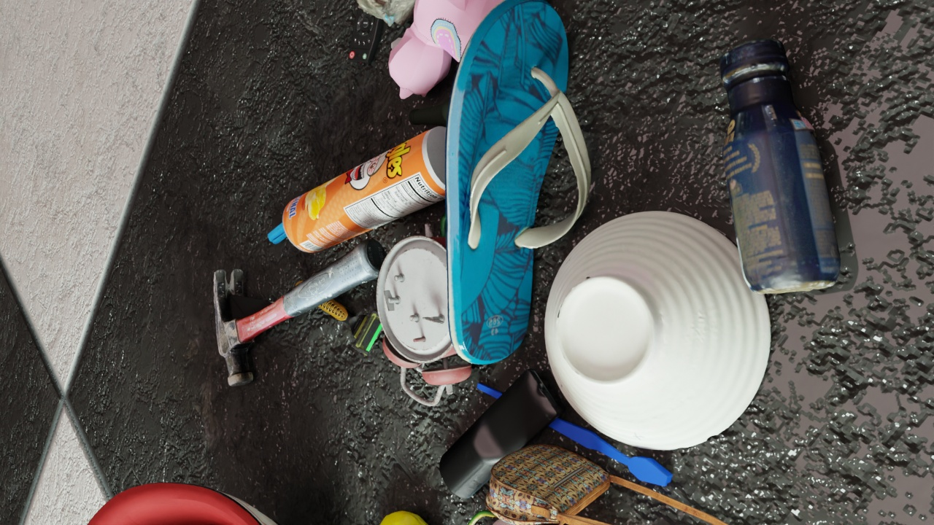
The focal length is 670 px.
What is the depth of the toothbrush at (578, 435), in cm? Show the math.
Edge pixels: (477, 389), (671, 477)
Actual span parallel to the image plane ≈ 17.2 cm
Span in the image = √((671 - 477)² + (477 - 389)²) = 213 px
Depth = focal length · actual span / span in the image = 670 · 17.2 / 213 = 54.1 cm
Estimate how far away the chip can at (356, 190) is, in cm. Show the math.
Edge pixels: (270, 241), (445, 153)
Actual span parallel to the image plane ≈ 19.3 cm
Span in the image = √((445 - 270)² + (241 - 153)²) = 196 px
Depth = focal length · actual span / span in the image = 670 · 19.3 / 196 = 66.0 cm
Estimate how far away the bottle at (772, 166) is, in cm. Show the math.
Edge pixels: (753, 40), (796, 291)
Actual span parallel to the image plane ≈ 16.2 cm
Span in the image = √((796 - 753)² + (291 - 40)²) = 255 px
Depth = focal length · actual span / span in the image = 670 · 16.2 / 255 = 42.6 cm
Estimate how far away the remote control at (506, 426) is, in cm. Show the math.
Edge pixels: (546, 386), (446, 486)
Actual span parallel to the image plane ≈ 11.9 cm
Span in the image = √((546 - 446)² + (486 - 386)²) = 141 px
Depth = focal length · actual span / span in the image = 670 · 11.9 / 141 = 56.5 cm
